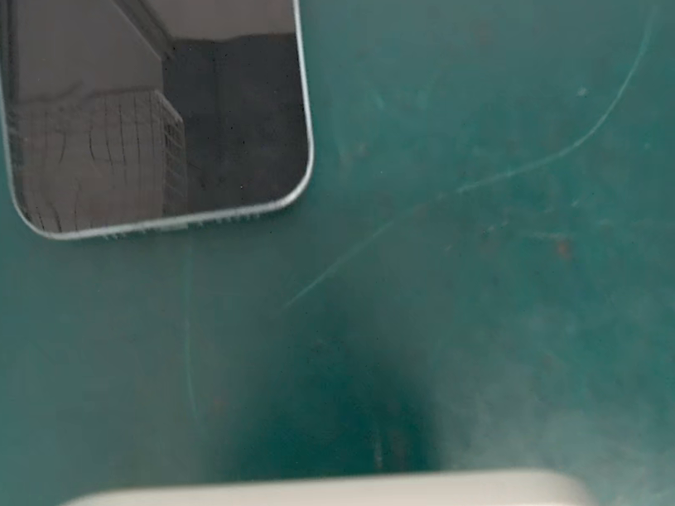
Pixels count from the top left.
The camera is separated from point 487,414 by 130 millimeters.
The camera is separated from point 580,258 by 134 millimeters.
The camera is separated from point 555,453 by 129 millimeters.
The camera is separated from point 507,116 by 138 millimeters.
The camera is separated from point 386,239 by 135 millimeters.
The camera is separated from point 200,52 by 135 millimeters.
